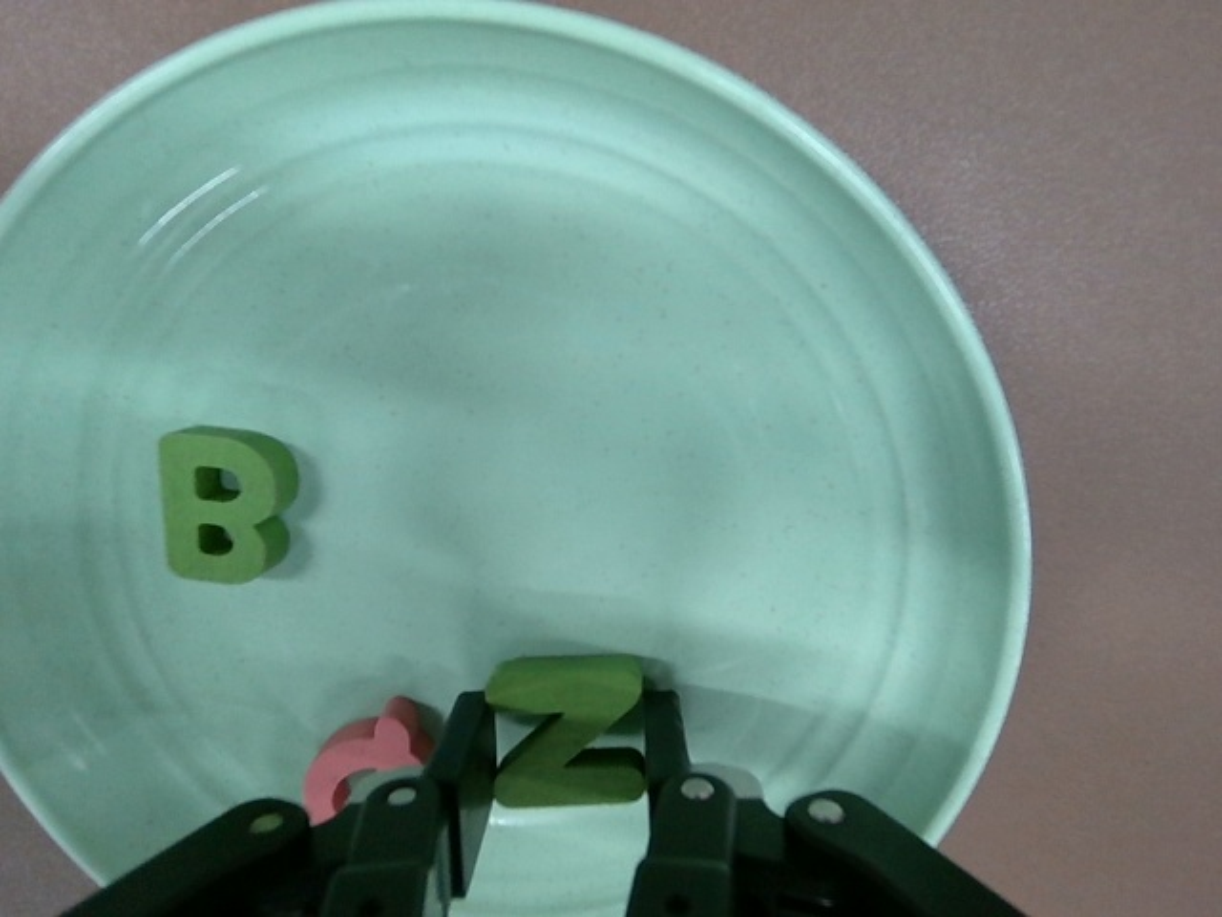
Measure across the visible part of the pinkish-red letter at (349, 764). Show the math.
Real span ≈ 3.0 cm
Edges: (303, 791), (424, 722)
Span in the image = √((424 - 303)² + (791 - 722)²) = 139 px
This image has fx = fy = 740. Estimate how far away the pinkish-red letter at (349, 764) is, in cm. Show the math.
Depth = focal length × real span / span in the image = 740 × 3.0 / 139 = 16.0 cm
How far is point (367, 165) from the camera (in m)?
0.131
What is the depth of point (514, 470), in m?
0.148
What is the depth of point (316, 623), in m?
0.158
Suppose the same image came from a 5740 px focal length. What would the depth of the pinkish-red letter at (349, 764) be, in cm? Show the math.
Depth = focal length × real span / span in the image = 5740 × 3.0 / 139 = 123.9 cm
